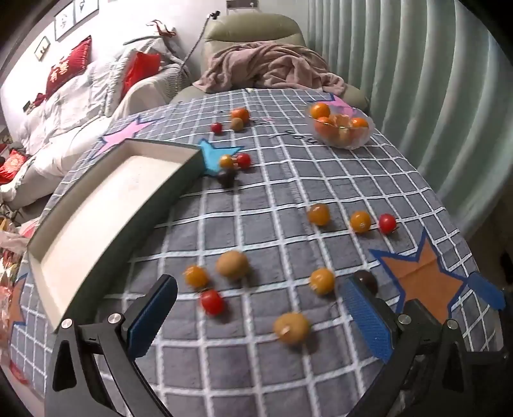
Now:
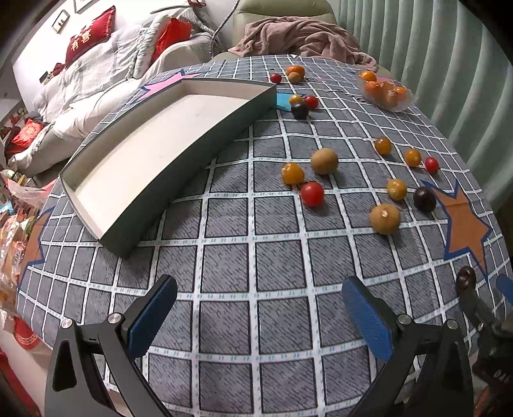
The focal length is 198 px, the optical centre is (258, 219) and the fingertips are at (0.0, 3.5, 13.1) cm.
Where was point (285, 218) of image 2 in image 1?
[188, 325]
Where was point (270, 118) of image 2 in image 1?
[195, 191]
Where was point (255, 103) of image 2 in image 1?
[180, 175]
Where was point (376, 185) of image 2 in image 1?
[300, 275]
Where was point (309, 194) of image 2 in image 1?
[207, 304]
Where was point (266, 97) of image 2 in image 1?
[193, 165]
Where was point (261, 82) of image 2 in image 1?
[192, 143]
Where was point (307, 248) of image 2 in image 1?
[206, 356]
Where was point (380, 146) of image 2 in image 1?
[314, 217]
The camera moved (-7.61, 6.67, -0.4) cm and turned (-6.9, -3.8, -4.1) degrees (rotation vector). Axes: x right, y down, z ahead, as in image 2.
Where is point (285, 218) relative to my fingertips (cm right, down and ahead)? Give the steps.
Same point in image 1: (188, 325)
Lens distortion: too large to triangulate
Depth ≈ 15.7 cm
Right of the camera = (x - centre x) · depth / focal length = (285 - 258) · 15.7 / 198 = 2.1 cm
Down from the camera = (y - centre y) · depth / focal length = (218 - 219) · 15.7 / 198 = -0.1 cm
Offset = (right, down, depth) - fingertips = (2.1, -0.1, 15.7) - (0.0, 3.5, 13.1) = (2.1, -3.6, 2.6) cm
Between the fingers? no
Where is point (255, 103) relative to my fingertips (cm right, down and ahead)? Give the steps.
Same point in image 1: (180, 175)
Lens distortion: too large to triangulate
Depth ≈ 21.7 cm
Right of the camera ≈ -0.4 cm
Down from the camera ≈ -14.4 cm
Offset = (right, down, depth) - fingertips = (-0.4, -14.4, 21.7) - (0.0, 3.5, 13.1) = (-0.4, -17.9, 8.6) cm
Between the fingers? no
